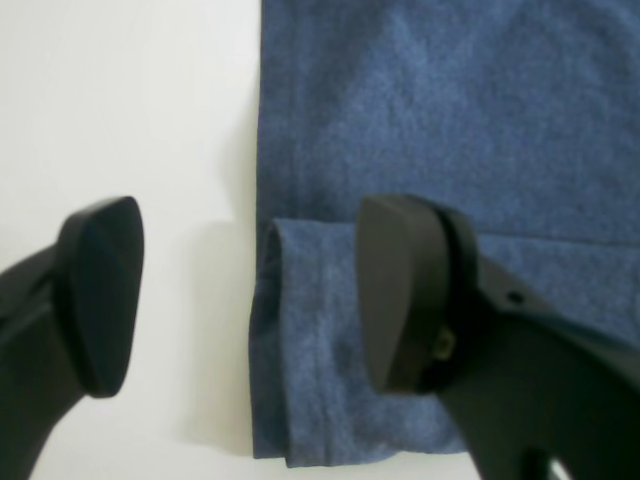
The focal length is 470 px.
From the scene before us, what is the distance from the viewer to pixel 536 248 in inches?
9.02

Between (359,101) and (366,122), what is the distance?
0.01 meters

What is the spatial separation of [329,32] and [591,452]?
21.3 cm

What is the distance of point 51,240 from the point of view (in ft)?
0.68

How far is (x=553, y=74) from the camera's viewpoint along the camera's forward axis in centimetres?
24.3

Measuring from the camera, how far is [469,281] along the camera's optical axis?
0.08m

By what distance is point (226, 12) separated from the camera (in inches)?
9.11

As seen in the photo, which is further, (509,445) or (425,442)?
(425,442)

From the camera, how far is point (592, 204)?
23.8 cm

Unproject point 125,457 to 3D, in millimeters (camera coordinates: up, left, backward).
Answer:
(-98, 88, -199)

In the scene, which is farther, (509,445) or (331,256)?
(331,256)

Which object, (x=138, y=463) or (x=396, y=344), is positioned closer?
(x=396, y=344)

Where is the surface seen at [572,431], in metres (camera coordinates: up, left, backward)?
(-0.026, -0.034, -0.067)

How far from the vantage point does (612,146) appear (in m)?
0.24

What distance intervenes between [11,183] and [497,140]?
23.4cm

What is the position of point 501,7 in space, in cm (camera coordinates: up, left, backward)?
(11.3, -8.7, -24.3)

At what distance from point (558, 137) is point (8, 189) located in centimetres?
26.6

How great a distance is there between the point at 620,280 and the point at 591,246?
20 millimetres

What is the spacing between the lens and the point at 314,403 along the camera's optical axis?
0.655 feet

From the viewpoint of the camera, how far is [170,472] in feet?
0.66

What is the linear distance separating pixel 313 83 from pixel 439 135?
65mm
